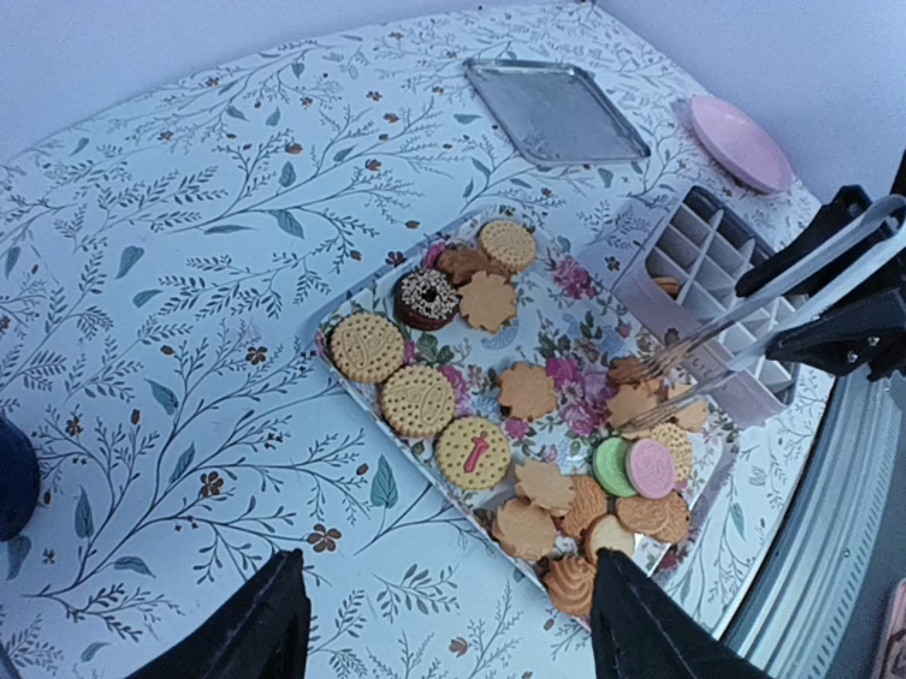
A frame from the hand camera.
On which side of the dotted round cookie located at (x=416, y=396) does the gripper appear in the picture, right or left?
Right

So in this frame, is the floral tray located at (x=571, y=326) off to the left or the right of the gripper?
Right

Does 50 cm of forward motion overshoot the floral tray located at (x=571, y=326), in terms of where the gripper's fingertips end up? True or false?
True

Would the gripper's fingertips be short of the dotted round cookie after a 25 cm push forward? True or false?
False

